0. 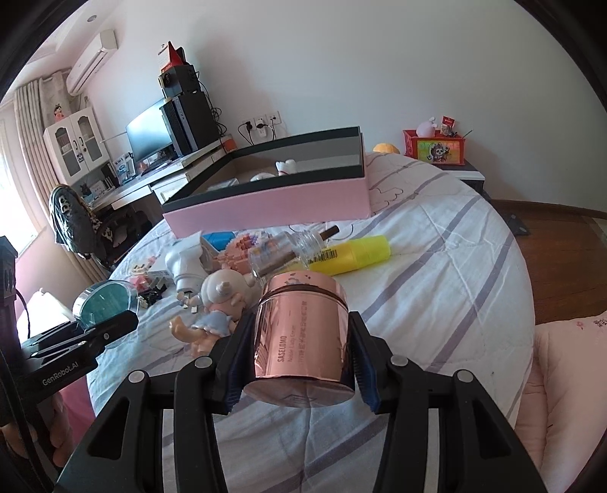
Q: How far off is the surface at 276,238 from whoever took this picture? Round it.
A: 19 centimeters
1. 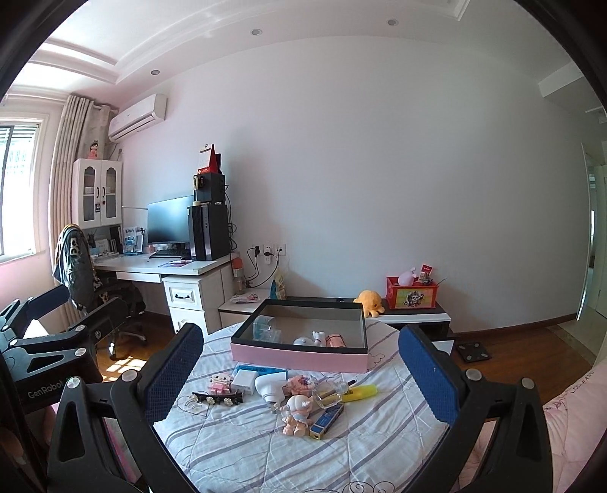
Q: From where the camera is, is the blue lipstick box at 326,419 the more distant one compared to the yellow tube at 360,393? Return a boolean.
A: false
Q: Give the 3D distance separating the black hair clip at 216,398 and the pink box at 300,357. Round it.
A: 18 centimeters
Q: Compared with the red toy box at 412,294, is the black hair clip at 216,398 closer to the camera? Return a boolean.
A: true
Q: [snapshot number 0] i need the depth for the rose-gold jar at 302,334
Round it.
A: 9 centimeters
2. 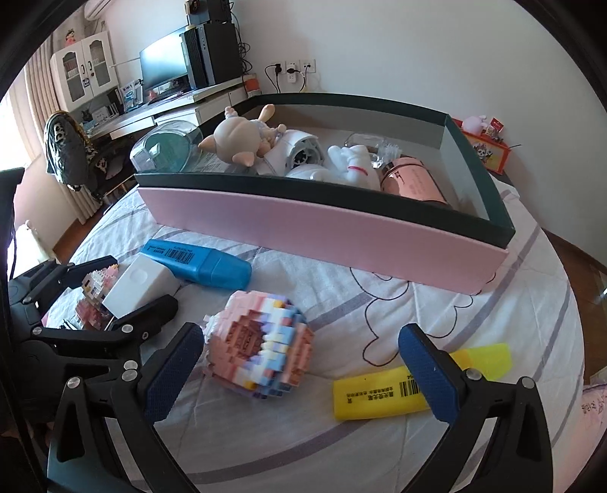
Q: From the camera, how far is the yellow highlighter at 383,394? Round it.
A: 9 centimeters
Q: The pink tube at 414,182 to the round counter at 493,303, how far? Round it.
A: 10 centimeters
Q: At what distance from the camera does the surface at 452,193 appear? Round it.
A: 19 centimeters
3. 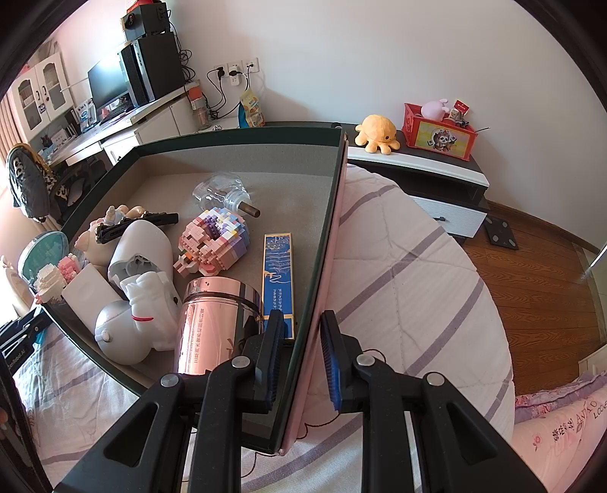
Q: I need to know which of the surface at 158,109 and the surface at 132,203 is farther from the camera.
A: the surface at 158,109
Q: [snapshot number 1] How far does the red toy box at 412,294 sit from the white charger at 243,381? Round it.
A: 130 centimeters
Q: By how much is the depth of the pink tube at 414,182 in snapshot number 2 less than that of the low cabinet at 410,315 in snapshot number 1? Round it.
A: 118 centimeters
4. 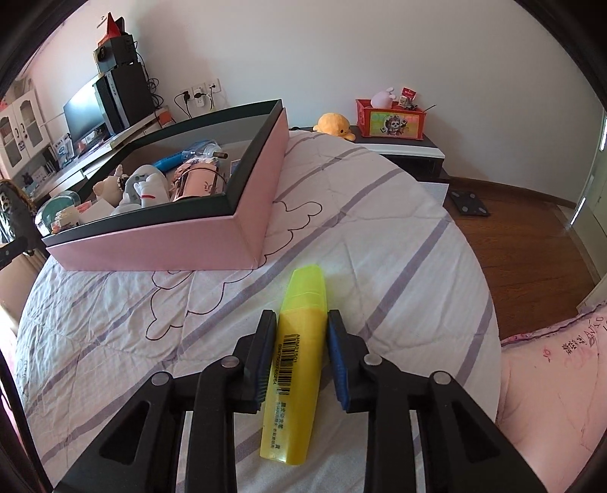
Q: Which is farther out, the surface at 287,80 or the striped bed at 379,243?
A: the surface at 287,80
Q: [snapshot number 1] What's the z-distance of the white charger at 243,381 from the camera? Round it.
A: 37 centimeters
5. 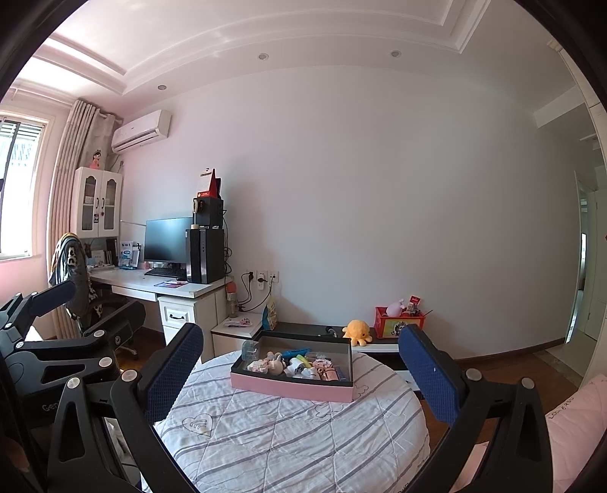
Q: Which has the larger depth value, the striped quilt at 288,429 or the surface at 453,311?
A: the surface at 453,311
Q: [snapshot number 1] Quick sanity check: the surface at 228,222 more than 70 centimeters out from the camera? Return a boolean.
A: true
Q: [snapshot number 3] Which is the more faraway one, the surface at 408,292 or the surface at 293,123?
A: the surface at 293,123
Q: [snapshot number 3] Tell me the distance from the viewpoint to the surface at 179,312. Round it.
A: 13 centimeters
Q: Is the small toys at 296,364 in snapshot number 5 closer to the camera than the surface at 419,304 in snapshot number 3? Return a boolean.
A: false
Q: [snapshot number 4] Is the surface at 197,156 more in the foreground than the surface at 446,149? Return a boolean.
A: true
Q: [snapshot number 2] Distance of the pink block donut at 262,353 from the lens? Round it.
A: 10 centimeters
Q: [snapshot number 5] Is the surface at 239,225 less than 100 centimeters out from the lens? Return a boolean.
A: false
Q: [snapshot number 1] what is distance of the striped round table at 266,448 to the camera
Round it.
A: 24 centimeters
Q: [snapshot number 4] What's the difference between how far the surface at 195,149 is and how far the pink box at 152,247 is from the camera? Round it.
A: 13 centimeters
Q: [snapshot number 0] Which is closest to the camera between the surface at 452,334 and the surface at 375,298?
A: the surface at 452,334
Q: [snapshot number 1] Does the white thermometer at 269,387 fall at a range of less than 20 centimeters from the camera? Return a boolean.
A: false
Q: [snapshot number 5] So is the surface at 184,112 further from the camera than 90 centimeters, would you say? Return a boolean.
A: true
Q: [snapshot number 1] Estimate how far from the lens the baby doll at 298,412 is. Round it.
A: 30 centimeters
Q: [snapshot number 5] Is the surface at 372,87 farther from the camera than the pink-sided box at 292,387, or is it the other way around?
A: the surface at 372,87
